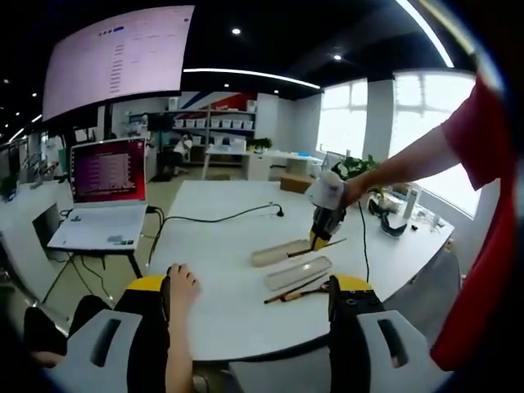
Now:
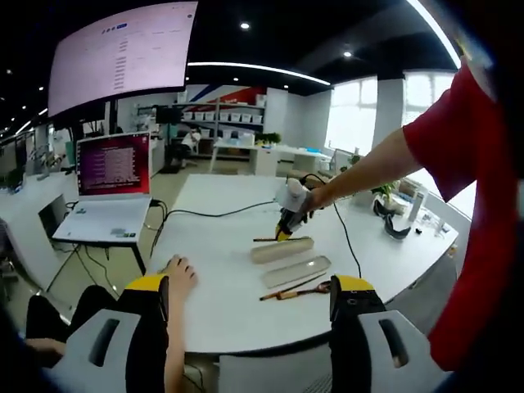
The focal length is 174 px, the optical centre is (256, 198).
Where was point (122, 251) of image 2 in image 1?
[118, 261]
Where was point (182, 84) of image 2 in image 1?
[178, 88]
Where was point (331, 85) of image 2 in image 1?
[321, 89]
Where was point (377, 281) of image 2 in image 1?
[376, 278]
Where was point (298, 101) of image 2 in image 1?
[288, 105]
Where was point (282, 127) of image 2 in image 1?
[273, 132]
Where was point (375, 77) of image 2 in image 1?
[365, 79]
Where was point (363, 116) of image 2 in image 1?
[353, 118]
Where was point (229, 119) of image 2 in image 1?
[220, 126]
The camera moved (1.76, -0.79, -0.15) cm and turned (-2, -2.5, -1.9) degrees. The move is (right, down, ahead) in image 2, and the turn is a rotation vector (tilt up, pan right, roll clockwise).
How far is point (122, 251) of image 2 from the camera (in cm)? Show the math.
Same point in image 1: (118, 261)
Lens distortion: too large to triangulate
Estimated depth ≈ 145.2 cm
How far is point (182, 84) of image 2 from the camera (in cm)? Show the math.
Same point in image 1: (178, 88)
Lens distortion: too large to triangulate
Estimated depth ≈ 40.3 cm
